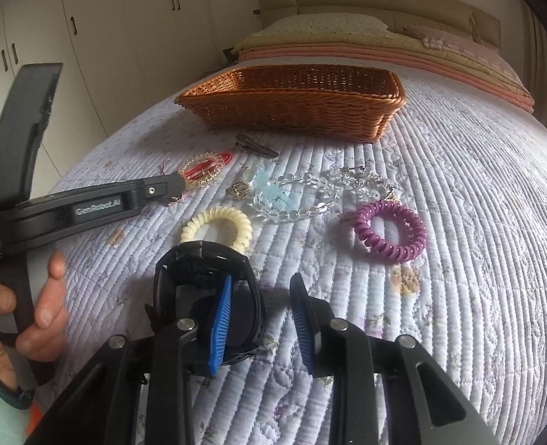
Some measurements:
- In this picture, how far from the camera is the spot at column 405, row 289?
- Approximately 4.7 inches.
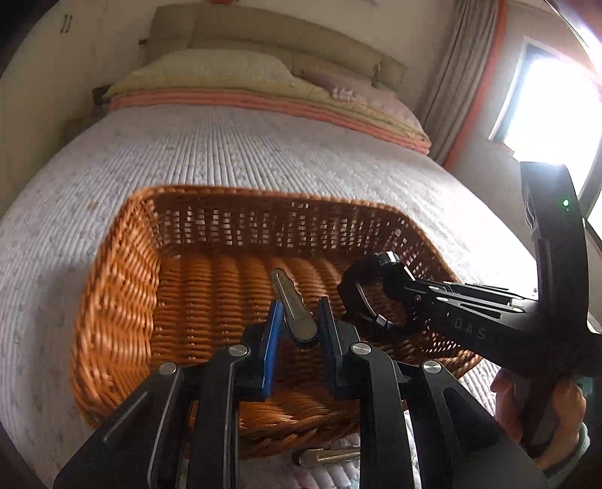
- In this picture, how far from the camera is the spot at column 257, row 253?
- Approximately 8.6 inches.
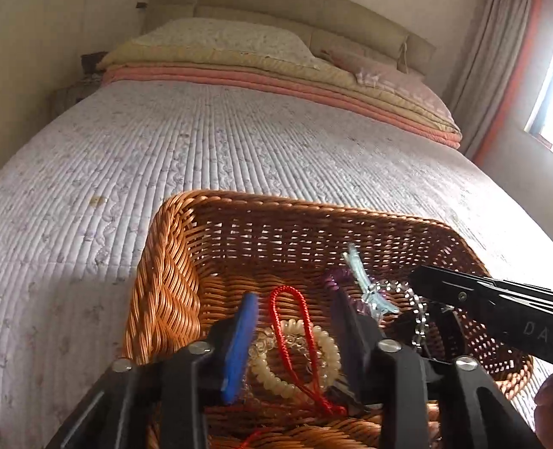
- In this picture, how far from the camera is the spot at column 150, row 38?
- Approximately 27.9 inches.
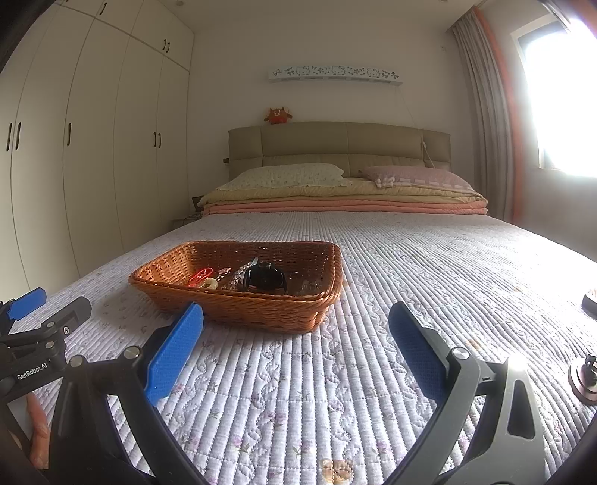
- In this picture, how far from the camera is the spot at column 362, row 192?
- Approximately 45.6 inches.
